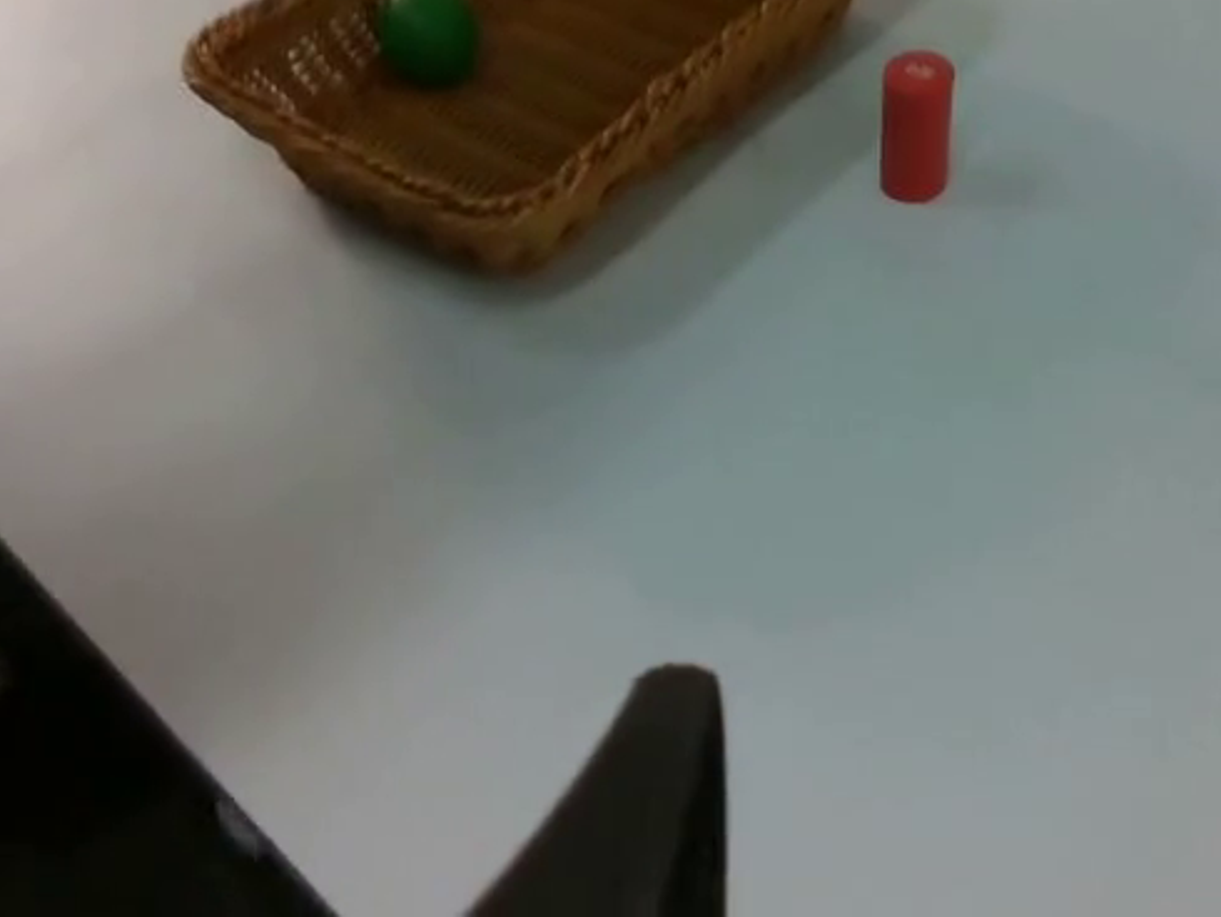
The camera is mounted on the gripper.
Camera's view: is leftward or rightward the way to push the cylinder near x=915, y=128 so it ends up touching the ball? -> Leftward
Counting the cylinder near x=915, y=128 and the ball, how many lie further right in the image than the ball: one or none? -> One
